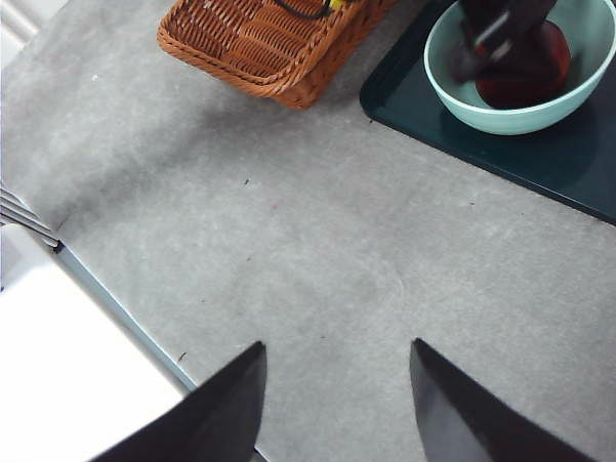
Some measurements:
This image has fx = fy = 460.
The lateral correction needed for the dark tray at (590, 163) is to the right.
In this image, the depth of the teal bowl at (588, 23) is roughly 30.8 cm.
Measured from the camera, the dark tray is 31.4 cm away.
